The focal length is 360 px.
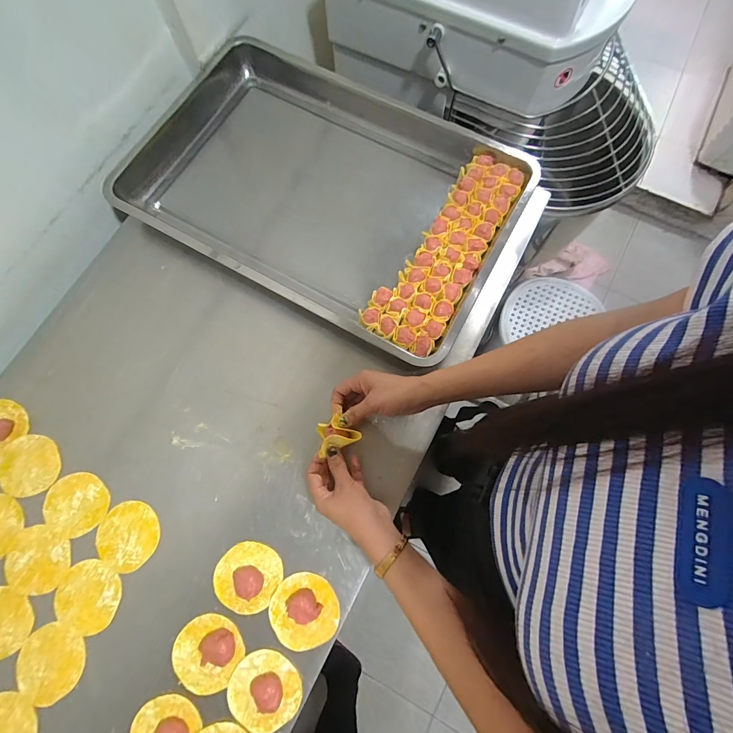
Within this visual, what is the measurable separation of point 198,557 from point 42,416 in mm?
308

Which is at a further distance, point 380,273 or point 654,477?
point 380,273

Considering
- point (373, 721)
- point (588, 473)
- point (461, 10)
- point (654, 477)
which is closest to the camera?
point (654, 477)

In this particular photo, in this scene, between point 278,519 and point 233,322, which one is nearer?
point 278,519

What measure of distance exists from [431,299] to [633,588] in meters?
0.414

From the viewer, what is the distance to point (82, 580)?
0.463 meters

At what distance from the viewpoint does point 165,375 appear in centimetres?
54.3

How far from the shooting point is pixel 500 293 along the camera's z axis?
55.6cm

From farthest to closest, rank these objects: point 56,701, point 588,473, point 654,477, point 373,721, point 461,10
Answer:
1. point 373,721
2. point 461,10
3. point 56,701
4. point 588,473
5. point 654,477

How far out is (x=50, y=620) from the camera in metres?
0.449

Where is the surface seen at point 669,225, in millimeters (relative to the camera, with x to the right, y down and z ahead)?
(1178, -548, 1401)

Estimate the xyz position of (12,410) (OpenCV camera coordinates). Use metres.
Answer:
(-0.511, 0.064, 0.521)

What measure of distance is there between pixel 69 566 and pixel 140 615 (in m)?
0.113

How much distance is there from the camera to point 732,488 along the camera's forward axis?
14.6 centimetres

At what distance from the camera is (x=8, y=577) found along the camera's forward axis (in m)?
0.462

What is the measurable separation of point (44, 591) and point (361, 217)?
69.4cm

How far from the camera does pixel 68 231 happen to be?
578 millimetres

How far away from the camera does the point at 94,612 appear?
0.453 metres

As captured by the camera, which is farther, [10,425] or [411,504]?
[411,504]

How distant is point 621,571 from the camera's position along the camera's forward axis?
160 mm

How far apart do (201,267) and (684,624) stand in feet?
2.099

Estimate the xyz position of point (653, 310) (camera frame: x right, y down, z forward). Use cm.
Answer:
(26.2, -5.1, 33.0)

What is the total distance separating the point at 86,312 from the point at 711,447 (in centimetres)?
74.7
